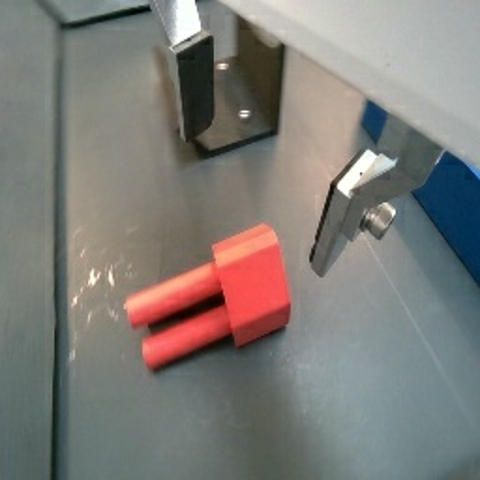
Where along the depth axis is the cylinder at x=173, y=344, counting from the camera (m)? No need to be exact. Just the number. 0.19
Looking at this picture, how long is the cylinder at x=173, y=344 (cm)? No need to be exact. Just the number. 6
